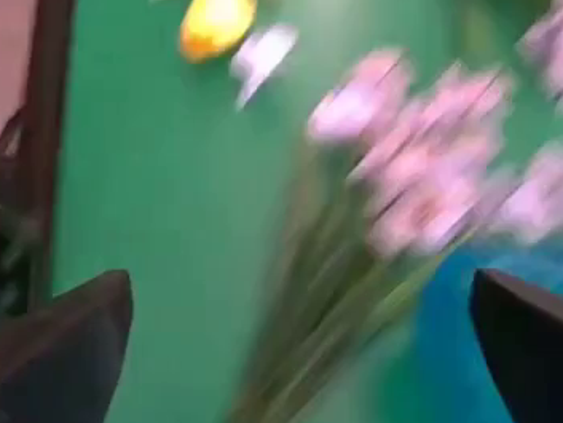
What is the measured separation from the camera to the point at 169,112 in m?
0.28

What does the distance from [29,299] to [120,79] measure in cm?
13.0

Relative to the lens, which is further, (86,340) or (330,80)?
(330,80)

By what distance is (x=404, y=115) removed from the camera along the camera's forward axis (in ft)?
0.74

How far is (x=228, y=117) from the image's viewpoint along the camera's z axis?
274 millimetres

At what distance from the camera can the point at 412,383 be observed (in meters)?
0.23

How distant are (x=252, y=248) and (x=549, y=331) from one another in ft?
0.56

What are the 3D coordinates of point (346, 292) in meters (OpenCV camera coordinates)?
(0.027, 0.034, 0.222)

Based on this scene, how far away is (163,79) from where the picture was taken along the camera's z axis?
0.28m

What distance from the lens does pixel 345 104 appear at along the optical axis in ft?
0.75

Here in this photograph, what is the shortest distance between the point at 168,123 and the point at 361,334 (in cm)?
14.5

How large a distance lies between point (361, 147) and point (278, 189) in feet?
0.16

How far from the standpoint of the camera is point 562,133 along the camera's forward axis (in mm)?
279

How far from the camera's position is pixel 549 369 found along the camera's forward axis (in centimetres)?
9.0

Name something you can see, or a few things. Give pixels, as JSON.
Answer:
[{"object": "white sprays", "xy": [464, 179]}]

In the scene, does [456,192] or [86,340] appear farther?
[456,192]

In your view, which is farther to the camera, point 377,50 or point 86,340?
point 377,50

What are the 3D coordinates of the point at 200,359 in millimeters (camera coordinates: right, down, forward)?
(-36, 65, 228)
